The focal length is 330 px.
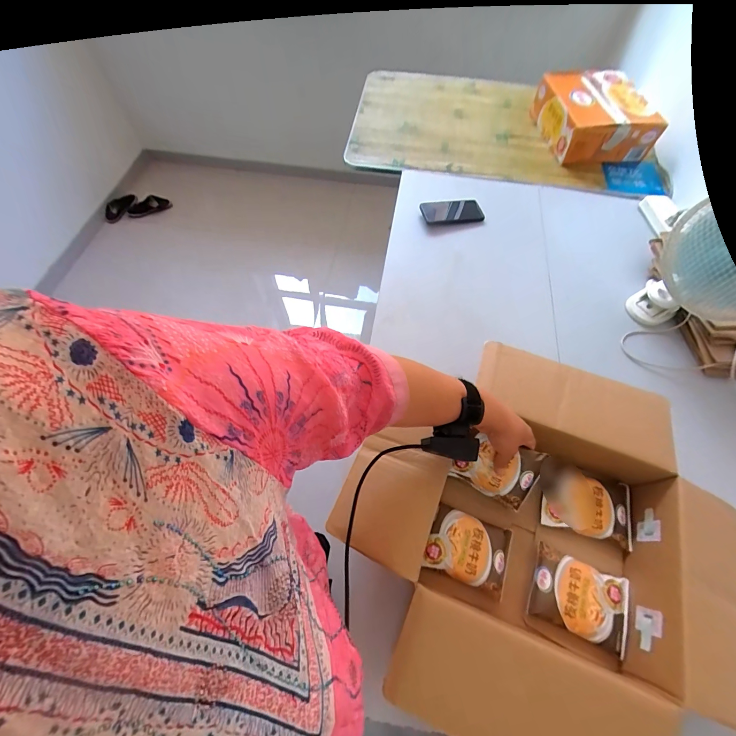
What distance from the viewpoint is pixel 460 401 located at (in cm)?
40.5

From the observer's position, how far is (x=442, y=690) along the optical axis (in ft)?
1.30

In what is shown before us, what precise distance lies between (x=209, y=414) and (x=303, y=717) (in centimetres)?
17.2

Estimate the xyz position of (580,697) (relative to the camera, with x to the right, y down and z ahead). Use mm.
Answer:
(231, 359, 360)

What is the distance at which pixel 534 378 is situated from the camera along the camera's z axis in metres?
0.55

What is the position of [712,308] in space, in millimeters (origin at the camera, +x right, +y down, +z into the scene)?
(679, -116, 650)

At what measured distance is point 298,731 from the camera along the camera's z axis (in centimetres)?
17.5

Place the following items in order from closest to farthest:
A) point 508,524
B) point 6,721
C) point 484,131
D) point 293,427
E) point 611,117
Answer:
point 6,721 < point 293,427 < point 508,524 < point 611,117 < point 484,131

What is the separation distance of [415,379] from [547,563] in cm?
36.9

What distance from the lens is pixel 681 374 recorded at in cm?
67.9

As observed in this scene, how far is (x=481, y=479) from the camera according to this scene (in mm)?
519

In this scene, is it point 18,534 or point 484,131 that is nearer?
point 18,534

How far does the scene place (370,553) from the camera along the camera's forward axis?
0.44 metres

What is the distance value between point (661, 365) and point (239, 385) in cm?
84.9

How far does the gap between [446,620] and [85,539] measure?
0.42 m

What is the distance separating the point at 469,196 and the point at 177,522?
0.96 meters

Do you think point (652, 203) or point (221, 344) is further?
point (652, 203)

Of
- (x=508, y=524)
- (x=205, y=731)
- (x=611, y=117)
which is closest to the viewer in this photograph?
(x=205, y=731)

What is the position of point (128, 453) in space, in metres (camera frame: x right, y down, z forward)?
(-0.100, 0.035, 0.137)

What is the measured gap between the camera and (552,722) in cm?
36.3

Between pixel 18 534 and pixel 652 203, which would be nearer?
pixel 18 534

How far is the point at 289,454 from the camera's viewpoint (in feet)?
0.77

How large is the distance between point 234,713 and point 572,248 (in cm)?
100.8
